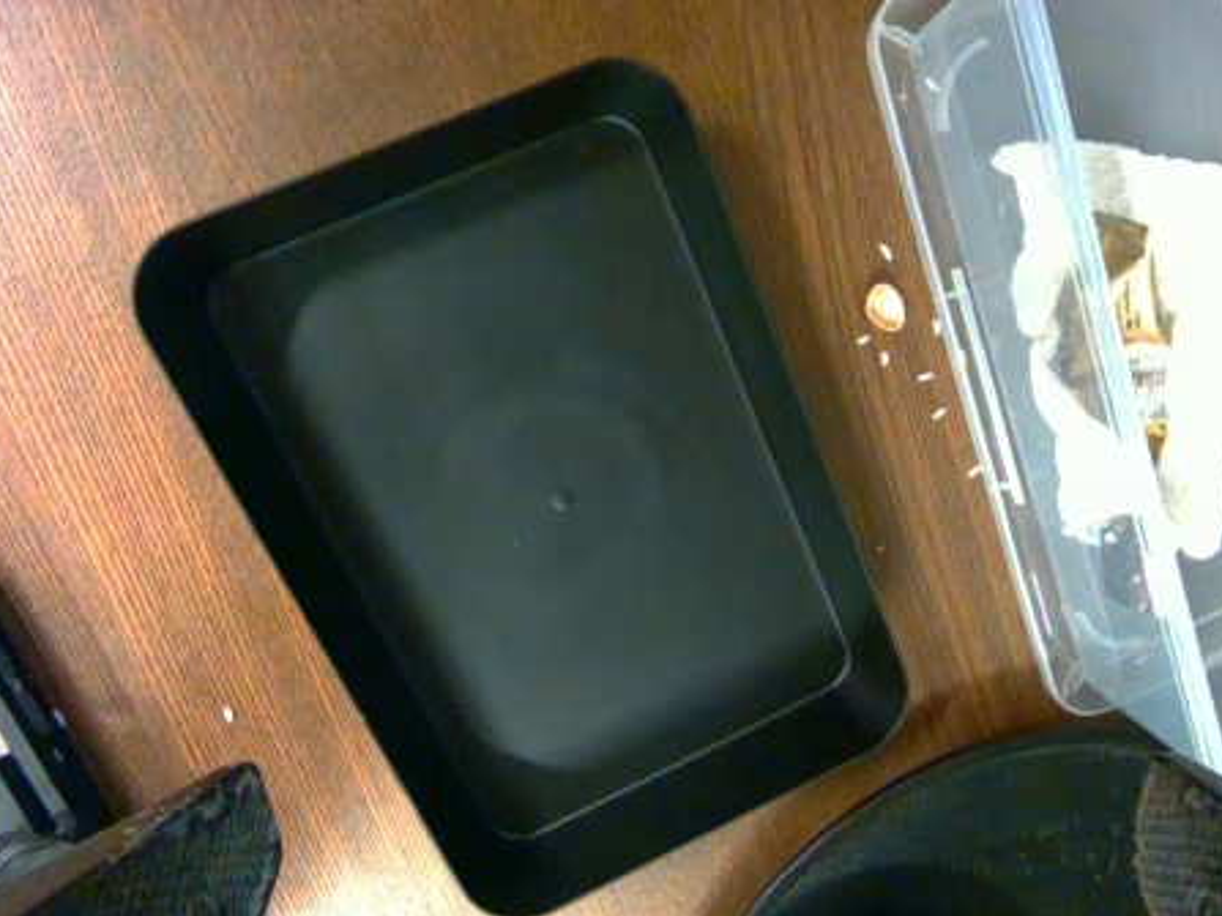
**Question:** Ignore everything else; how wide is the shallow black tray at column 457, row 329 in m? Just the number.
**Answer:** 0.199

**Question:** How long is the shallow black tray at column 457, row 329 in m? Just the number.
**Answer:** 0.281

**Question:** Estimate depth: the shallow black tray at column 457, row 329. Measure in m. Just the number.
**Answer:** 0.328

